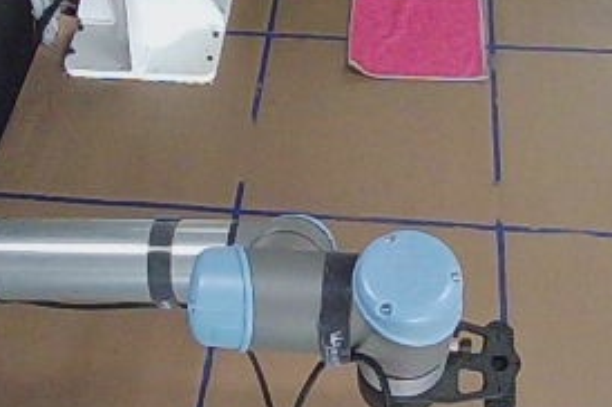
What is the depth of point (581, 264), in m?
1.197
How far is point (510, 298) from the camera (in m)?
1.165
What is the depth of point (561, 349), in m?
1.118
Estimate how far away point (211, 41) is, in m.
1.445
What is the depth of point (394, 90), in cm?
139.7
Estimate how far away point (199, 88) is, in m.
1.399
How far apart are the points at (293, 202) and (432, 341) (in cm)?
72.0
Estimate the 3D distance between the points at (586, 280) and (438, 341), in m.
0.667
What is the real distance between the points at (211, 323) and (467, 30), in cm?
105.1
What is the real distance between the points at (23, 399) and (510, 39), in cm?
99.3
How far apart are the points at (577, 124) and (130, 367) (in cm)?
80.1
